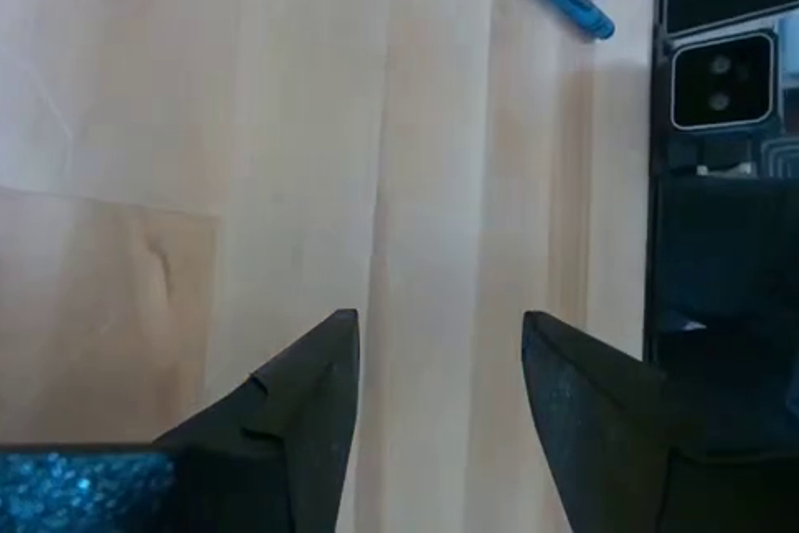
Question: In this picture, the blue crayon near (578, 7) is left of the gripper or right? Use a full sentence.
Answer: Horizontally, the blue crayon near (578, 7) is offset from the gripper to the right.

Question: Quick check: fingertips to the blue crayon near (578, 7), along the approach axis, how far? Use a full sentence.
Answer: The approach depth from the fingertips to the blue crayon near (578, 7) is about 139 mm.

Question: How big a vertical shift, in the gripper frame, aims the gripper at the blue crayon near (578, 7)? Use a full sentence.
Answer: The TCP, moving up or down in the tool frame to center on the blue crayon near (578, 7), needs to go 71 mm up.

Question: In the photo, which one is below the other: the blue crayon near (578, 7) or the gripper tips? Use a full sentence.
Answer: In the photo, the gripper tips are below the blue crayon near (578, 7).

